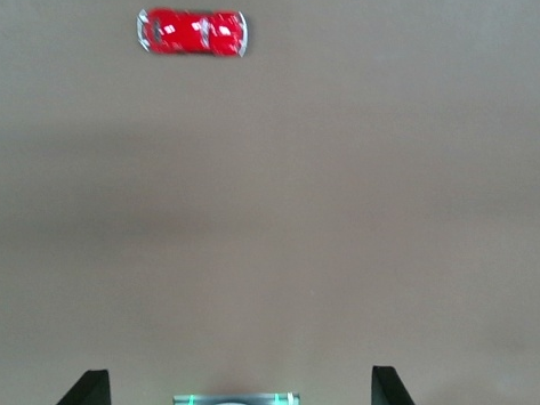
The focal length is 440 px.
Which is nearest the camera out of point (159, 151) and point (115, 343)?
point (159, 151)

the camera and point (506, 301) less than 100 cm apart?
yes

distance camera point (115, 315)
approximately 62.1 cm

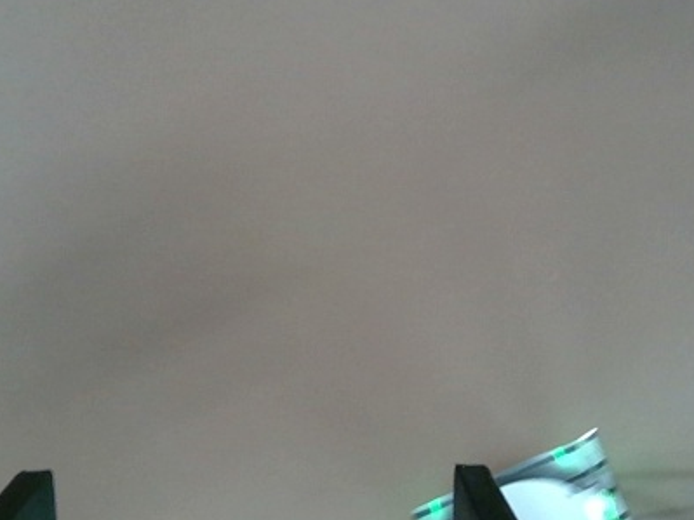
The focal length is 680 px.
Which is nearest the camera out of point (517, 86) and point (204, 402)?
point (517, 86)

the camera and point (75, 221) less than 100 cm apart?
yes

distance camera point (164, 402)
approximately 59.9 cm

